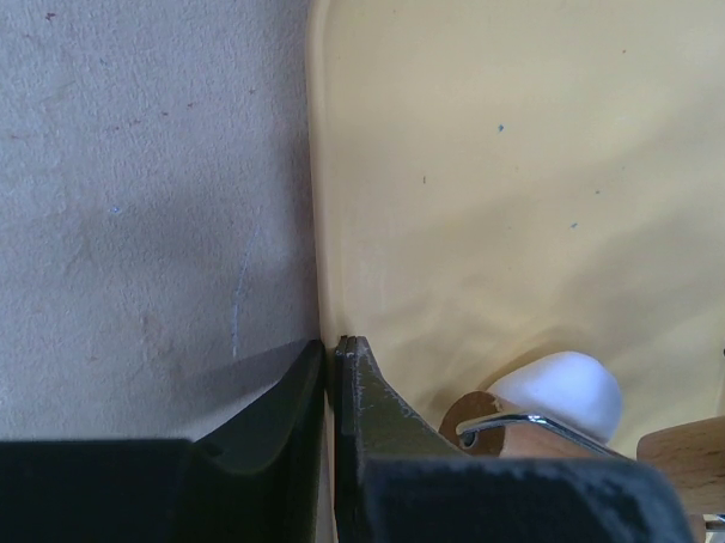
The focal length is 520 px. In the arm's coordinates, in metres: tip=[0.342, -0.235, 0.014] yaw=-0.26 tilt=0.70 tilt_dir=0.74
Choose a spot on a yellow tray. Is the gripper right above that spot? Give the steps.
Yellow tray: at (565, 115)
Going straight down, the gripper lands at: (333, 338)
Gap right in the image: about 0.078 m
Gap up in the image: about 0.065 m
Image right, in the arm's axes = (cos(yaw), sin(yaw)) = (cos(-0.26), sin(-0.26)) = (0.966, -0.257)
Image up, in the arm's axes = (-sin(yaw), cos(yaw)) = (0.257, 0.966)
Move = gap right * image right + gap up * image up = 0.078 * (0.966, -0.257) + 0.065 * (0.257, 0.966) = (0.092, 0.043) m
Target = tip + move = (0.342, -0.235) + (0.092, 0.043) = (0.434, -0.192) m
Length of the move = sqrt(0.092^2 + 0.043^2) = 0.102 m
Lined up (within 0.02 m)? 0.102 >= 0.02, so no
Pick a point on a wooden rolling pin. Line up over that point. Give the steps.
Wooden rolling pin: at (684, 450)
Going straight down, the gripper lands at: (333, 338)
Gap right in the image: about 0.078 m
Gap up in the image: about -0.023 m
Image right, in the arm's axes = (cos(yaw), sin(yaw)) = (cos(-0.26), sin(-0.26)) = (0.966, -0.257)
Image up, in the arm's axes = (-sin(yaw), cos(yaw)) = (0.257, 0.966)
Move = gap right * image right + gap up * image up = 0.078 * (0.966, -0.257) + (-0.023) * (0.257, 0.966) = (0.069, -0.042) m
Target = tip + move = (0.342, -0.235) + (0.069, -0.042) = (0.411, -0.277) m
Length of the move = sqrt(0.069^2 + (-0.042)^2) = 0.081 m
Lined up before moving (within 0.02 m)? 0.081 >= 0.02, so no
